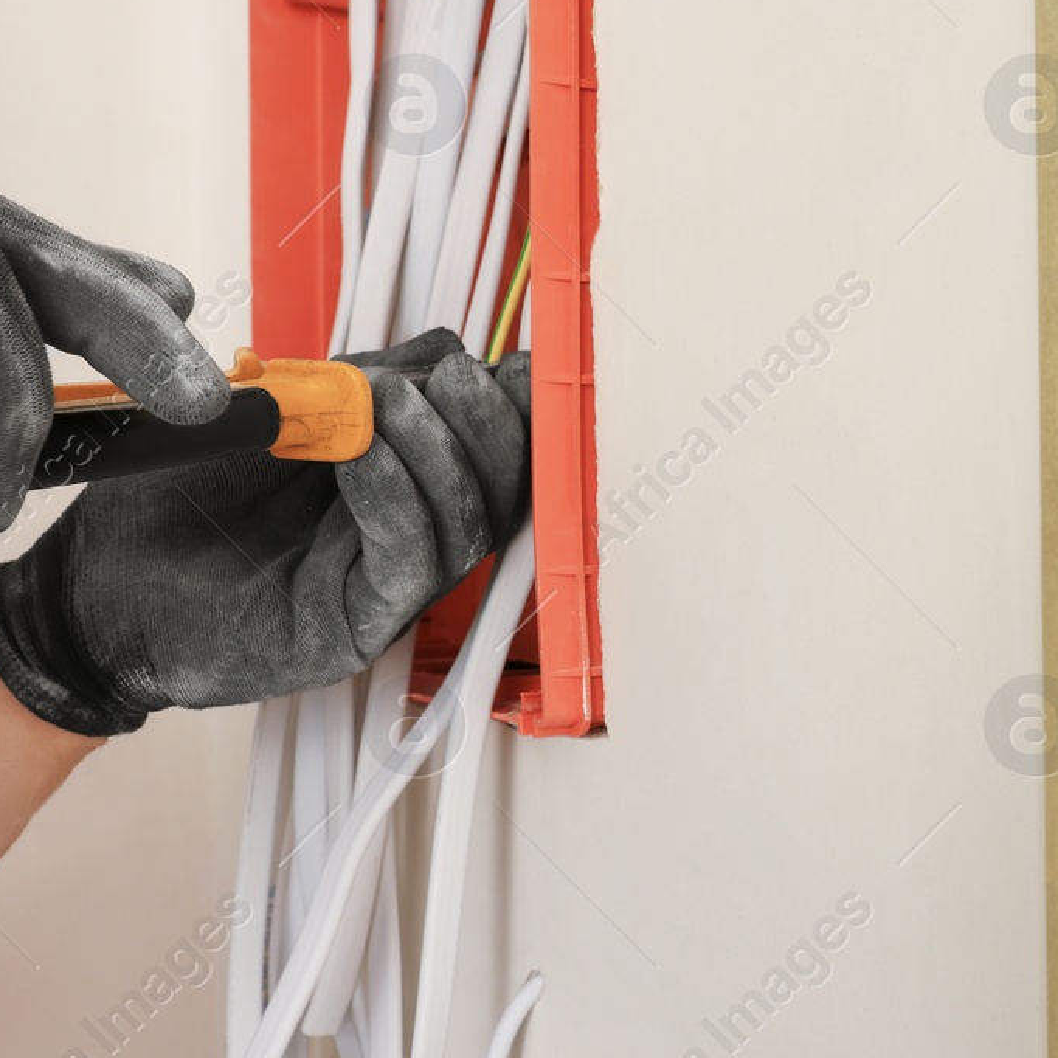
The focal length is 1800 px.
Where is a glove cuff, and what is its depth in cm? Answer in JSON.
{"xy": [44, 650], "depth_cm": 55.6}
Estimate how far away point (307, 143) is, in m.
0.730
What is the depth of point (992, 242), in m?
0.408
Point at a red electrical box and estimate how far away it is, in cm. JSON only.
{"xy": [559, 109], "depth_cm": 54.2}
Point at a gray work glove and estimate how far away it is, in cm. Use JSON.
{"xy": [266, 559], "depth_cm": 56.5}
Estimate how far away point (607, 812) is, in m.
0.545
